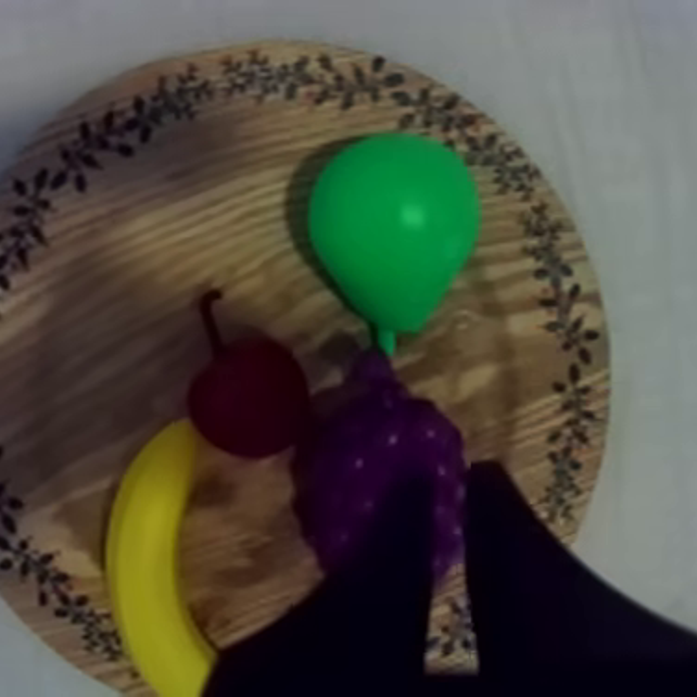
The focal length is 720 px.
The pear at pixel (x=395, y=219) measures 7.1 cm across.
